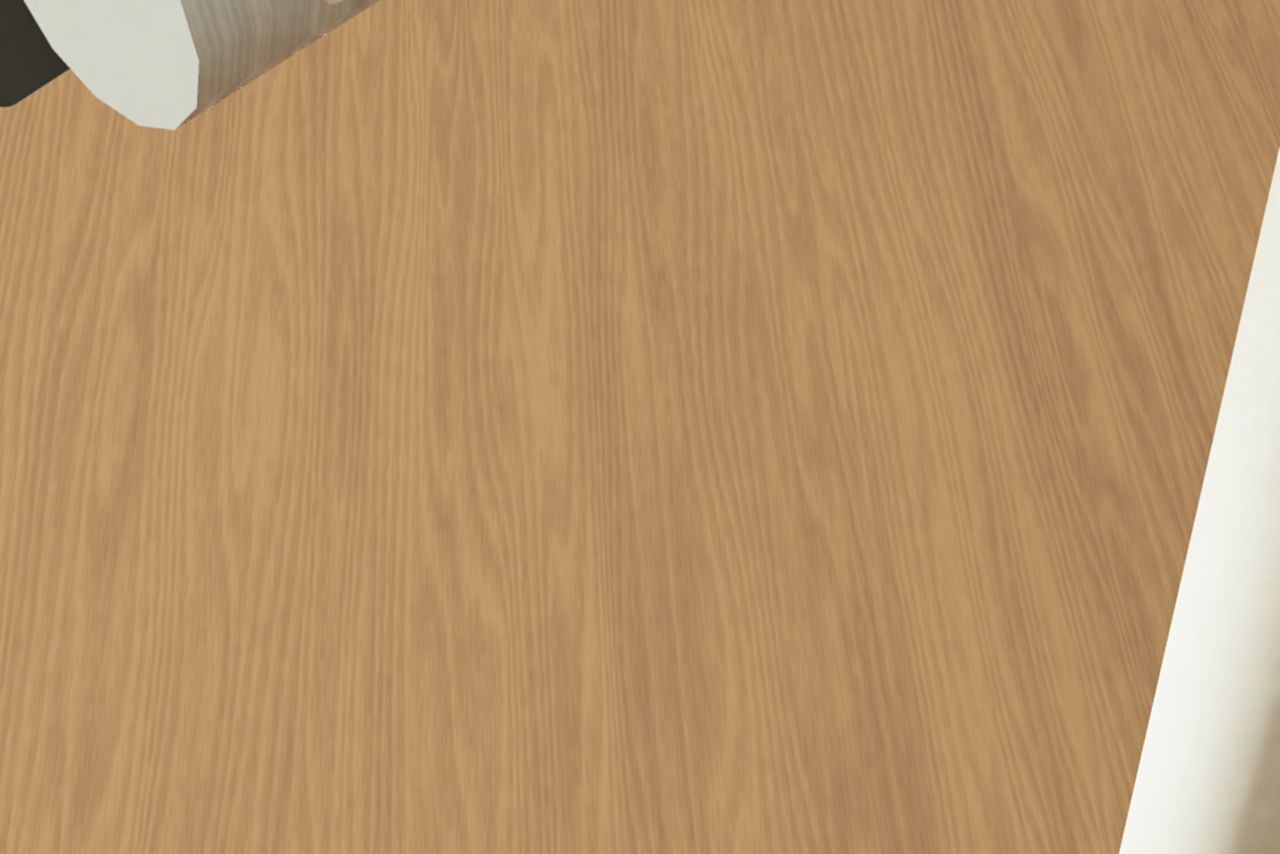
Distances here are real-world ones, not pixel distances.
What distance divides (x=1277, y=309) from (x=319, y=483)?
527 mm

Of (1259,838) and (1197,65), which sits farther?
(1197,65)

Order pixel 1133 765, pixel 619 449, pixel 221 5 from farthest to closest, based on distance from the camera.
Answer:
pixel 619 449 → pixel 1133 765 → pixel 221 5

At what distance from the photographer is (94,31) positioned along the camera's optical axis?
0.405m

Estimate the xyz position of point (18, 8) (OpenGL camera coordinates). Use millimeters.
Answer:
(-146, 98, -534)

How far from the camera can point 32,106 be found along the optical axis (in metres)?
1.049

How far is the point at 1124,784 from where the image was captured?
0.808 m

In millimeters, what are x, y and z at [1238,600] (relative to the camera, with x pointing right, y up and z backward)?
(129, -37, -487)

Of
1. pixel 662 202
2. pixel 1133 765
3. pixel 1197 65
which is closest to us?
pixel 1133 765

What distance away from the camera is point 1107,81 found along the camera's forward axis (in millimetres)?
1076

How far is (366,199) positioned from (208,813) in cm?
32.2

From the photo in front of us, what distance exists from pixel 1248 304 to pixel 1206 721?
4.50 inches

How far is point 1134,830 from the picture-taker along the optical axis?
570 millimetres

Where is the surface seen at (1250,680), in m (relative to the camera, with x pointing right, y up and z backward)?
(0.135, -0.056, -0.501)

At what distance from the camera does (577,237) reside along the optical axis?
99.6cm

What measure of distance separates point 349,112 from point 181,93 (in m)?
0.662

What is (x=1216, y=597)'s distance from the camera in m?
0.492

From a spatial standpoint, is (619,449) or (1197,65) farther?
(1197,65)

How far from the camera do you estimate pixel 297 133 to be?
1.039m

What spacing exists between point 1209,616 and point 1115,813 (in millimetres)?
320

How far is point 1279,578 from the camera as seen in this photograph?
47.6cm

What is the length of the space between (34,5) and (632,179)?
0.618 metres

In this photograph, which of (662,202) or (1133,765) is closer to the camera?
(1133,765)
